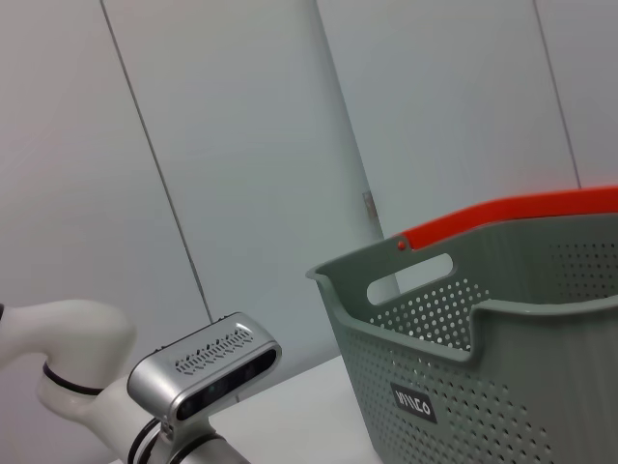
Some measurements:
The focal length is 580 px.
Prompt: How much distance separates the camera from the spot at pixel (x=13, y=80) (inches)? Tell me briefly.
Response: Measured from the camera, the spot at pixel (x=13, y=80) is 30.0 in away.

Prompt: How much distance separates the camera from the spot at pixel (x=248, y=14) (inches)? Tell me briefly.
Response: Measured from the camera, the spot at pixel (x=248, y=14) is 34.3 in away.

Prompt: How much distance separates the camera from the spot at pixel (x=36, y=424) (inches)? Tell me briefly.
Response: Measured from the camera, the spot at pixel (x=36, y=424) is 30.9 in away.

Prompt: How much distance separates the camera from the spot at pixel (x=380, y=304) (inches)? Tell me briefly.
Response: Measured from the camera, the spot at pixel (x=380, y=304) is 24.6 in away.

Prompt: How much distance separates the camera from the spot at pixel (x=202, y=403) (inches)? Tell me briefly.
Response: Measured from the camera, the spot at pixel (x=202, y=403) is 15.0 in away.

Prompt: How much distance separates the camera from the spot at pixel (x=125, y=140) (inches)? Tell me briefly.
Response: Measured from the camera, the spot at pixel (x=125, y=140) is 32.1 in away.

